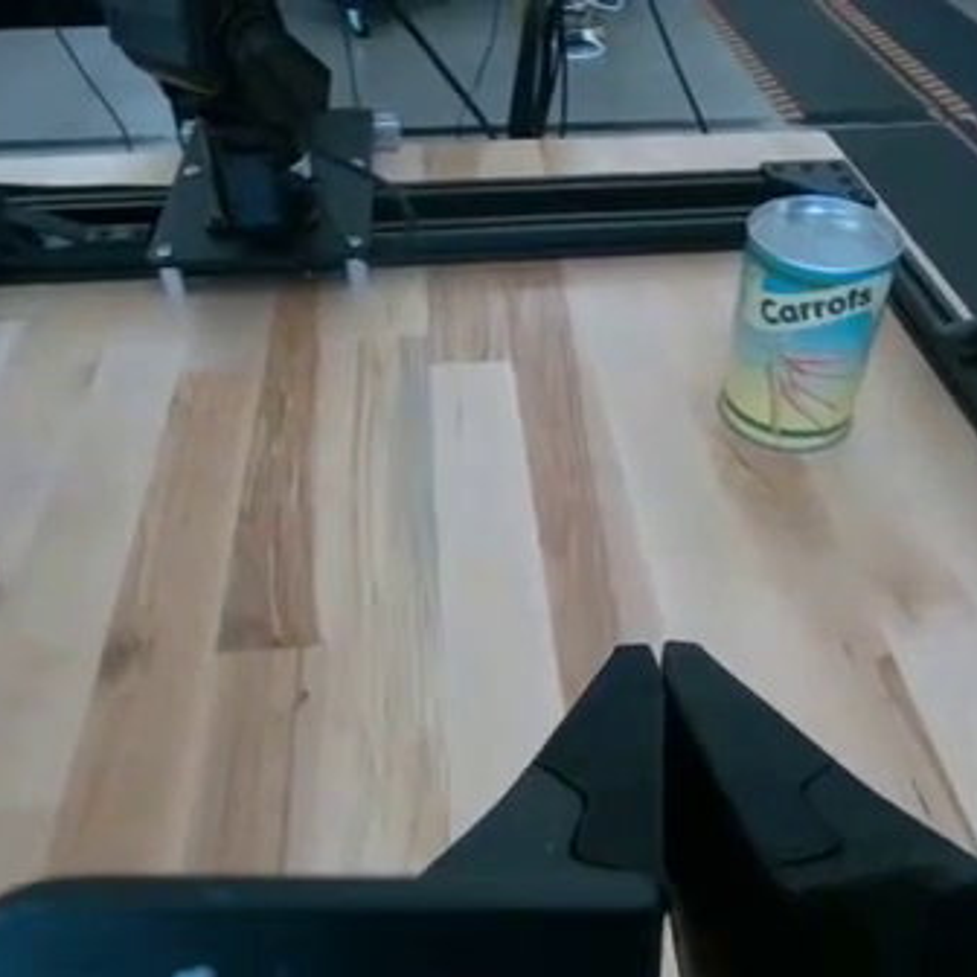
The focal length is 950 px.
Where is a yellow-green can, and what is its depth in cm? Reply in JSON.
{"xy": [824, 245], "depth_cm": 40.8}
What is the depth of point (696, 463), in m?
0.453
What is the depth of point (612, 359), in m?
0.514
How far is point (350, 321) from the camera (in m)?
0.536
